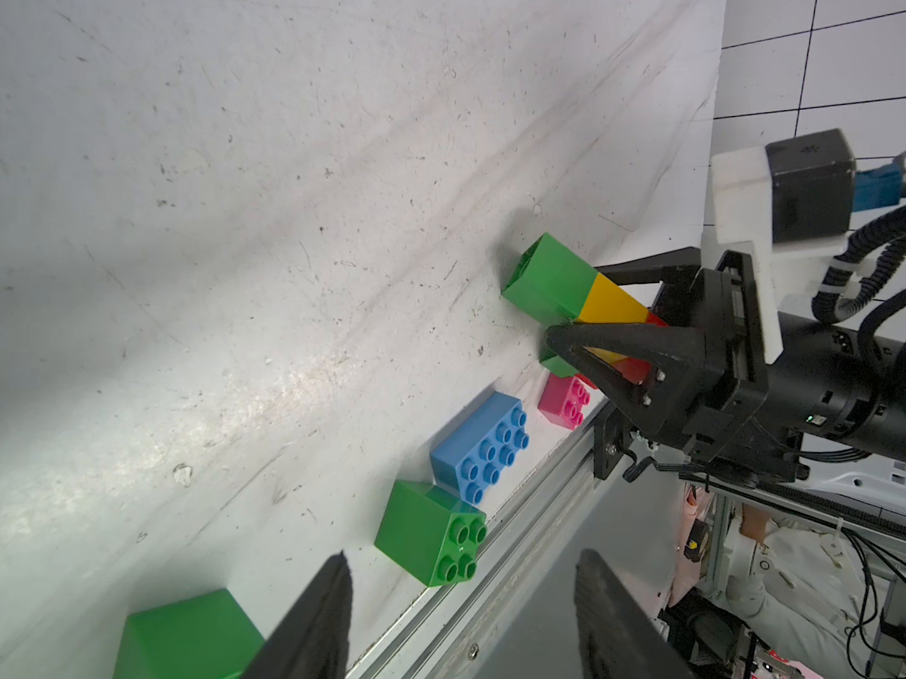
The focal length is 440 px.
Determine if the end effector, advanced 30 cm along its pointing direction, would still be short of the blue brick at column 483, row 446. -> no
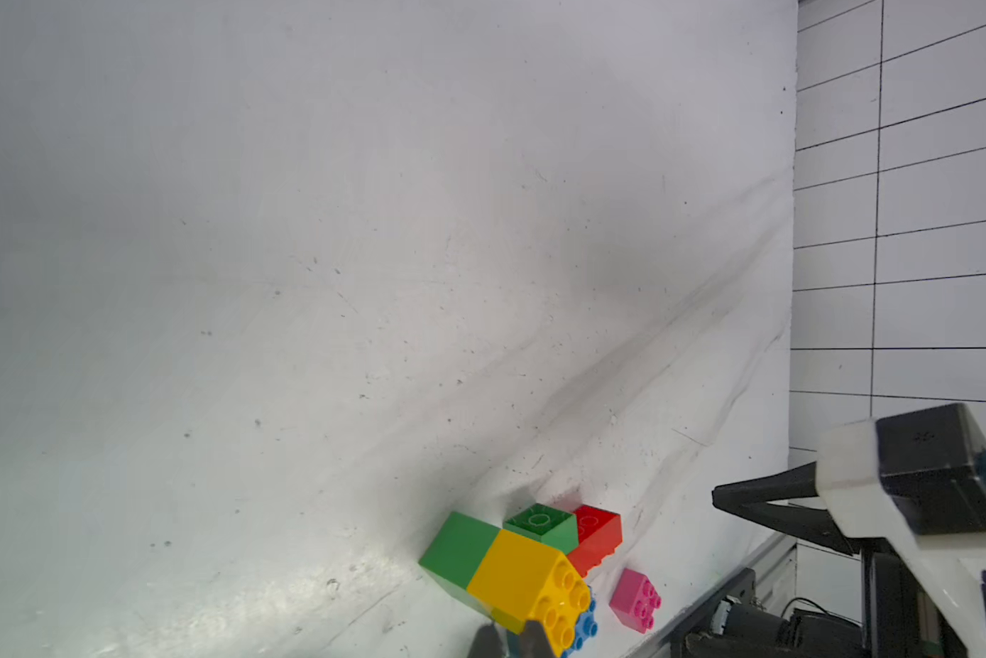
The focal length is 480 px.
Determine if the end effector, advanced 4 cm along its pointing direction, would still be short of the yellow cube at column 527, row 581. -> yes
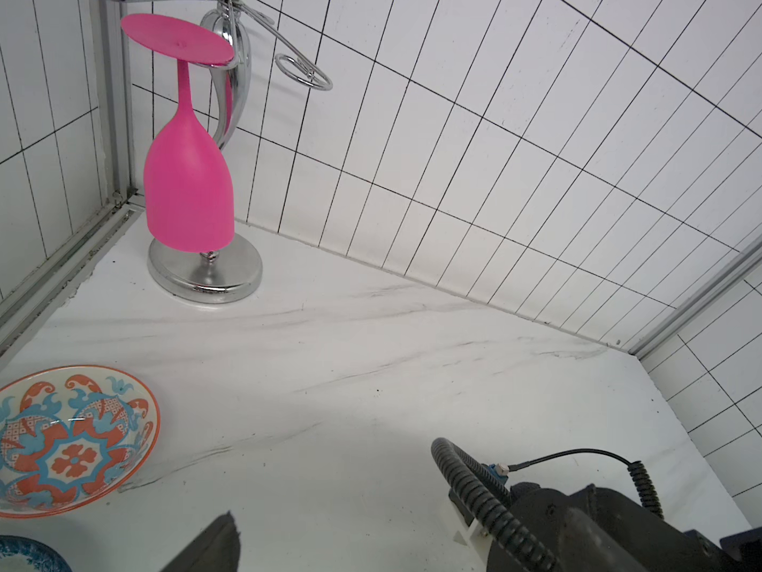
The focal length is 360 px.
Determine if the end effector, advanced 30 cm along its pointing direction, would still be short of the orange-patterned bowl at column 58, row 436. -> no
